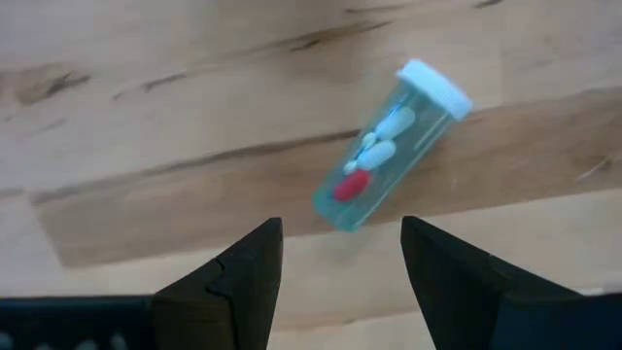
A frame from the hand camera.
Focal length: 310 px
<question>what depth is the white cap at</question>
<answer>112 mm</answer>
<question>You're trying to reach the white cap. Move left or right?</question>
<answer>right</answer>
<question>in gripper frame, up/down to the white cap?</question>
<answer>45 mm up</answer>
